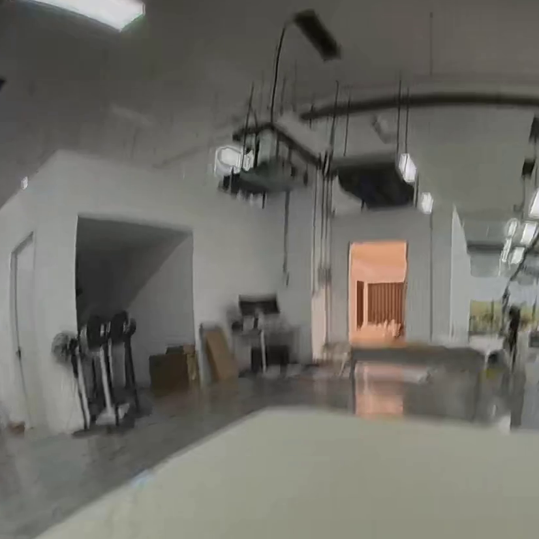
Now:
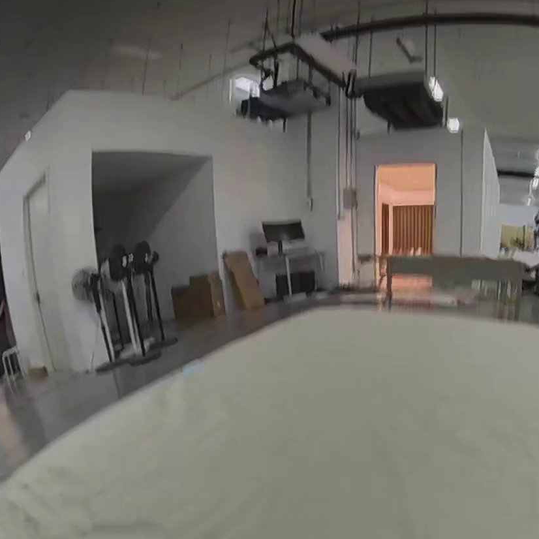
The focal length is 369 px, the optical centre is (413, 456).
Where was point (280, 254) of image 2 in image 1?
[256, 329]
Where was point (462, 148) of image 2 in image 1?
[432, 227]
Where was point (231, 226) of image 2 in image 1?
[209, 299]
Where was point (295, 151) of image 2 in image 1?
[273, 227]
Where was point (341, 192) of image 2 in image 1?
[316, 269]
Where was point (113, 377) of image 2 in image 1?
[87, 443]
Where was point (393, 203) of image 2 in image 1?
[367, 280]
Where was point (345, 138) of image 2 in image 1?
[321, 216]
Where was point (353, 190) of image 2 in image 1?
[327, 267]
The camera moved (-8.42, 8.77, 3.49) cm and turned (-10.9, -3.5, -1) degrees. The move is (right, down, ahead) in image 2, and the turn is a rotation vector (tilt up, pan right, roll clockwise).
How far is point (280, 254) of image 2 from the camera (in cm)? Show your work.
Match in image 1: (256, 329)
Lens distortion: too large to triangulate
Depth: about 494.8 cm
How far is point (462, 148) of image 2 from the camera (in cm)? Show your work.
Match in image 1: (432, 227)
Lens distortion: too large to triangulate
Depth: about 501.0 cm
